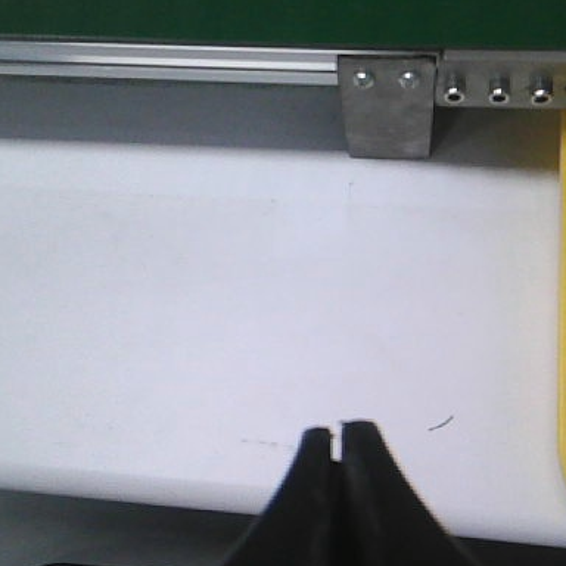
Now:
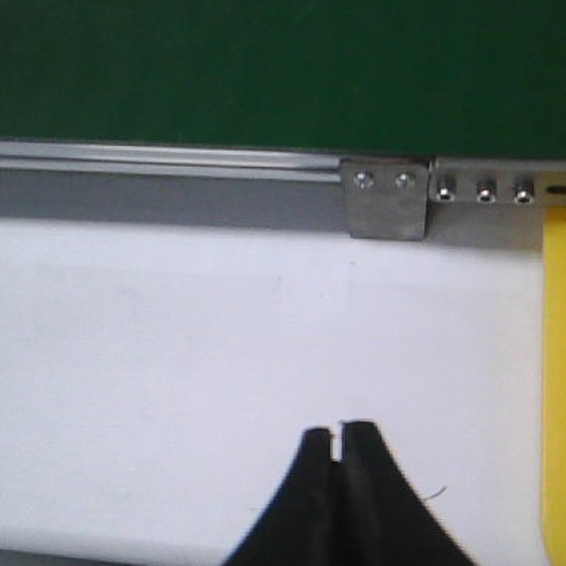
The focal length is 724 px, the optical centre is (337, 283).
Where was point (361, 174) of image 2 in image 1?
[361, 73]
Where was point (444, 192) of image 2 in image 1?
[453, 91]
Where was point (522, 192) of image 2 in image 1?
[539, 90]
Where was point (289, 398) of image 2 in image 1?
[284, 327]
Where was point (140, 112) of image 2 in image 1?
[116, 5]
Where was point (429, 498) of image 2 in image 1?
[437, 429]
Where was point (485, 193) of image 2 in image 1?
[498, 92]
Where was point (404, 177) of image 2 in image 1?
[408, 75]
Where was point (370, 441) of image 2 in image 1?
on the gripper
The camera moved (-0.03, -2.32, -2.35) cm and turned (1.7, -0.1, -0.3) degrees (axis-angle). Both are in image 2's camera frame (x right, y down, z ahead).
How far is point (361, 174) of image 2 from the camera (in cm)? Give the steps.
Match in image 1: (361, 73)
Lens distortion: small
With the camera's turn undone = (361, 73) rotated by (-1.7, 0.1, 0.3) degrees = (363, 96)
Shift in y = 96 − 174 = -78 px
Pixels from centre = 96 − 283 = -187 px
Depth = (focal length × move down − pixels from centre × move ahead) ÷ shift = (724 × (-2.32) − (-187) × (-2.35)) ÷ (-78) = (-1679.68 − 439.45) ÷ (-78) = -2119.13 ÷ (-78) = 27.2 cm
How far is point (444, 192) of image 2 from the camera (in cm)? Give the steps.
Match in image 1: (453, 91)
Lens distortion: small
With the camera's turn undone = (453, 91) rotated by (-1.7, 0.1, 0.3) degrees = (454, 114)
Shift in y = 114 − 192 = -78 px
Pixels from centre = 114 − 283 = -169 px
Depth = (focal length × move down − pixels from centre × move ahead) ÷ shift = (724 × (-2.32) − (-169) × (-2.35)) ÷ (-78) = (-1679.68 − 397.15) ÷ (-78) = -2076.83 ÷ (-78) = 26.6 cm
